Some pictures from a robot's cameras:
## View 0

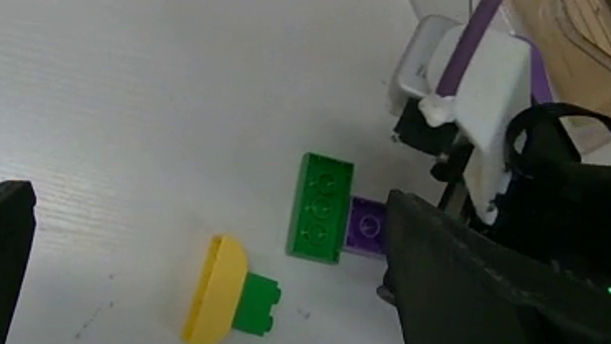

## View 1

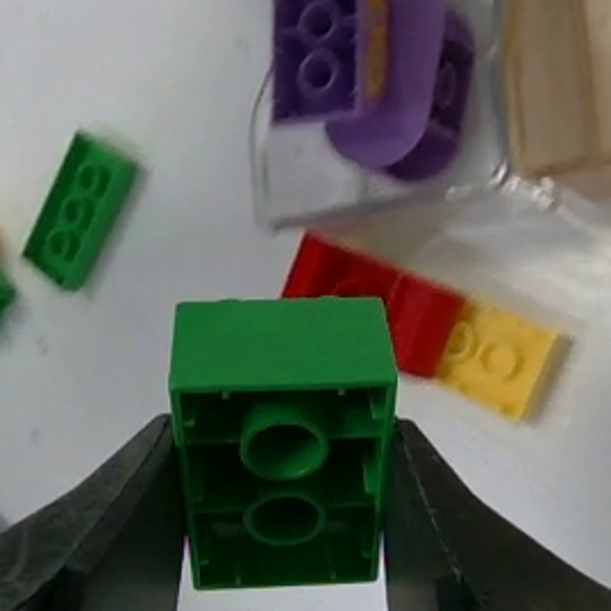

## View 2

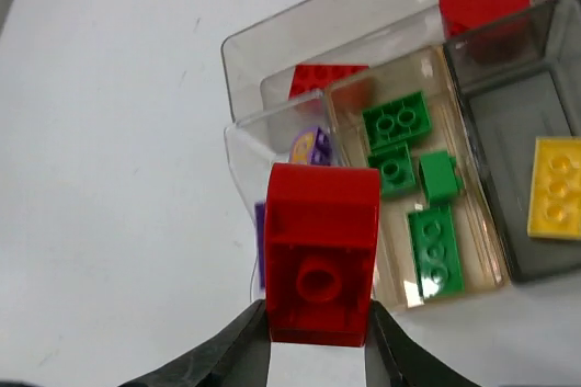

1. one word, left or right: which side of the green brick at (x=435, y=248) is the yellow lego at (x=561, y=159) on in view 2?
right
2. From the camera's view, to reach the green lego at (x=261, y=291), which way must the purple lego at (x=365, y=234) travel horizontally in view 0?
left
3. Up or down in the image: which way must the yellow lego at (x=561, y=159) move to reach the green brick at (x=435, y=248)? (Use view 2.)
down
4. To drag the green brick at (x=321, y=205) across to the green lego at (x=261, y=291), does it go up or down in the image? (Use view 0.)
down
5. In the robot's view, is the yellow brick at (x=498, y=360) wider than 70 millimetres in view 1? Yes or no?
No.
